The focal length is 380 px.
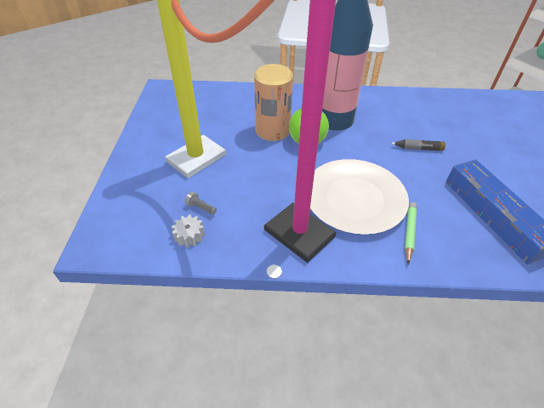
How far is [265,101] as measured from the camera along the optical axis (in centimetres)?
65.0

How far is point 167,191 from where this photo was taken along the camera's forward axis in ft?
2.048

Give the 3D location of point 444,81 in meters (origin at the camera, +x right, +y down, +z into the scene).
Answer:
(0.975, -0.696, 2.175)

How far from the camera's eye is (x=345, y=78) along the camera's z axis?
65.7 cm

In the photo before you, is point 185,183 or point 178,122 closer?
point 185,183

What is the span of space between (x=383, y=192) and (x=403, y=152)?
0.121 meters

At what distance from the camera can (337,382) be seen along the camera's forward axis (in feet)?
3.542

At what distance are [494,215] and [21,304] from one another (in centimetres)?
134.5

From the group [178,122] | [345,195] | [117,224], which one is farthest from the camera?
[178,122]

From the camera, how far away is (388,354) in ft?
3.715

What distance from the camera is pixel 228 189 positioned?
0.628 meters

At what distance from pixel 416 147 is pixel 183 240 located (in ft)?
1.443

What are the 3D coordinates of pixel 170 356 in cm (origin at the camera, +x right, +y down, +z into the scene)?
(-29.7, 44.6, 112.3)

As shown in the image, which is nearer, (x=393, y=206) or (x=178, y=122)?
(x=393, y=206)

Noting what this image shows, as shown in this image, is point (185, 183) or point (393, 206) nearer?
point (393, 206)

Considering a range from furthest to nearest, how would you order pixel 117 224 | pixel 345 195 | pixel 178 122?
pixel 178 122 > pixel 345 195 > pixel 117 224

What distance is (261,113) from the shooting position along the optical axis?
2.208ft

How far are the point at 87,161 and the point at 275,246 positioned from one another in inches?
56.22

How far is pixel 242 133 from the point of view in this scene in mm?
730

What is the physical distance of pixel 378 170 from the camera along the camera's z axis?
0.644m

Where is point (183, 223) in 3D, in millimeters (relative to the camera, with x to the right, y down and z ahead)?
(-128, 28, 554)

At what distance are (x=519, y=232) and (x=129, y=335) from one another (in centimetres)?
106.4

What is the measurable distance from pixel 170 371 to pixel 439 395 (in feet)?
2.475
